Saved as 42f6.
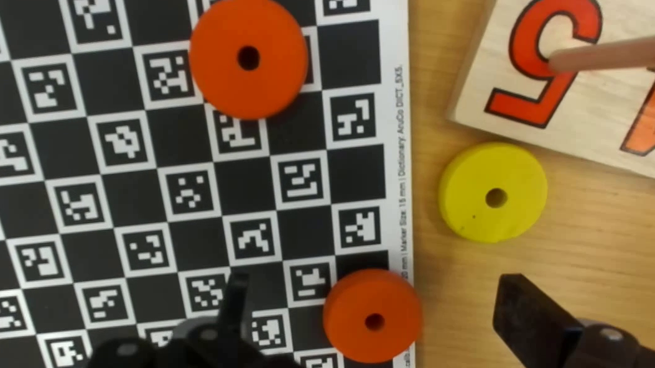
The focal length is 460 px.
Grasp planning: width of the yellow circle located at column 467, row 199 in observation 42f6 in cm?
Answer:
3.8
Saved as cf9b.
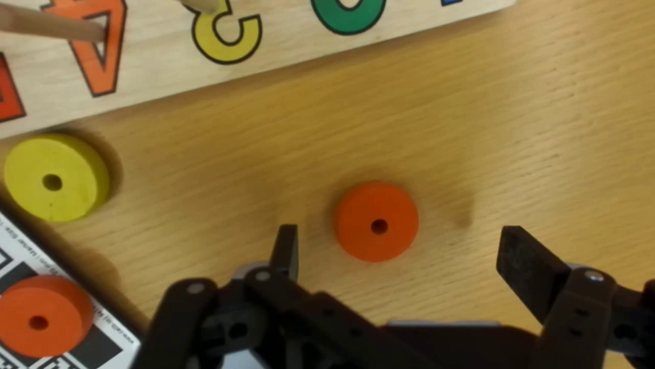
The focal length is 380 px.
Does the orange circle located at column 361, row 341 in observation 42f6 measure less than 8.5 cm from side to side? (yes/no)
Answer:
Yes
